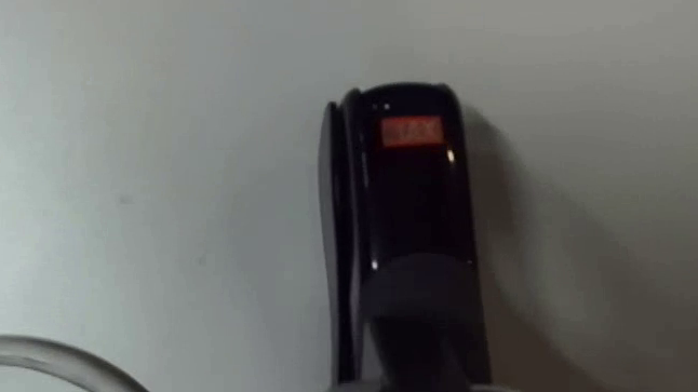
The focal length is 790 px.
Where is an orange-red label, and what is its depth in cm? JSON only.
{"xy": [410, 132], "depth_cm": 19.4}
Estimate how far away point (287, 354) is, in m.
0.245
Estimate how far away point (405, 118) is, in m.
0.195
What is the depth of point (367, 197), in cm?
19.2
